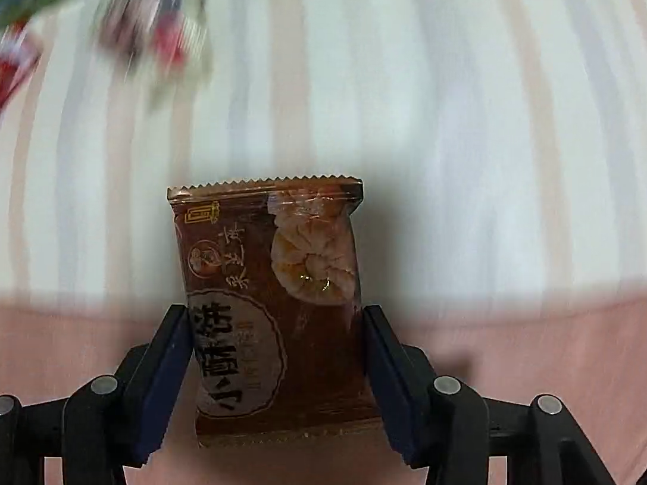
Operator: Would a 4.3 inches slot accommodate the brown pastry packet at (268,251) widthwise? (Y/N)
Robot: Y.
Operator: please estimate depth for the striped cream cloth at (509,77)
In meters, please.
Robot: Approx. 0.117 meters.
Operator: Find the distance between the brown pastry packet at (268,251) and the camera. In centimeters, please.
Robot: Approx. 11.0 centimeters.
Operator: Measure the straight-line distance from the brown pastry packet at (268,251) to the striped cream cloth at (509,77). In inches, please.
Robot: Approx. 4.6 inches.
